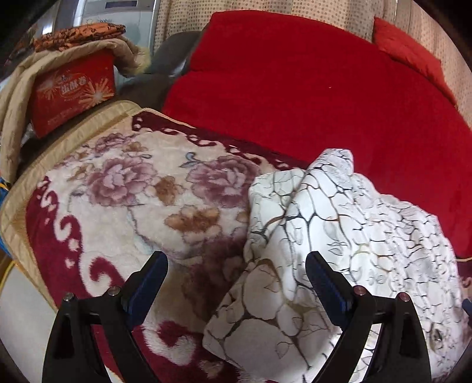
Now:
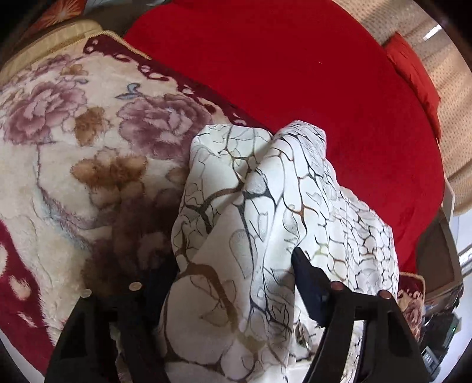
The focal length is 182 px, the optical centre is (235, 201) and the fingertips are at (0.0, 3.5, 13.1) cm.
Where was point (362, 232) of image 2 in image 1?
[407, 228]
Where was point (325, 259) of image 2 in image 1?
[367, 256]
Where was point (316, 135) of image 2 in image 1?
[341, 157]
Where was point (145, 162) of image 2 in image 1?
[218, 211]
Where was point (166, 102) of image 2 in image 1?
[221, 164]
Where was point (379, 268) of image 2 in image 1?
[430, 255]
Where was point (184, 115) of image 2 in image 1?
[237, 171]
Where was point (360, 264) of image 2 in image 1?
[410, 256]
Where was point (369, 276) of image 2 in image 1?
[420, 265]
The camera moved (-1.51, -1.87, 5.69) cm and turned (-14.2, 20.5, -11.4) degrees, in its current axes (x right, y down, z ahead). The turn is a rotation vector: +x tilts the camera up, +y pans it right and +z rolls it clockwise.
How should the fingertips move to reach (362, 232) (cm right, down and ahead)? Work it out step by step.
Match in image 1: (407, 228)
Lens distortion: too large to triangulate
Depth: about 24.4 cm
Right of the camera: about 21.1 cm
Down from the camera: about 5.0 cm
From the fingertips = (right, down, depth) - fingertips = (21.1, 5.0, 24.4) - (0.0, 3.5, 13.1) = (21.1, 1.5, 11.3) cm
If I closed now, would that point be between the fingertips? no
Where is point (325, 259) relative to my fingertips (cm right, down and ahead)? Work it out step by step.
Match in image 1: (367, 256)
Lens distortion: too large to triangulate
Depth: about 15.2 cm
Right of the camera: about 8.6 cm
Down from the camera: about 5.6 cm
From the fingertips = (right, down, depth) - fingertips = (8.6, 5.6, 15.2) - (0.0, 3.5, 13.1) = (8.6, 2.1, 2.1) cm
If I closed now, would that point be between the fingertips? no
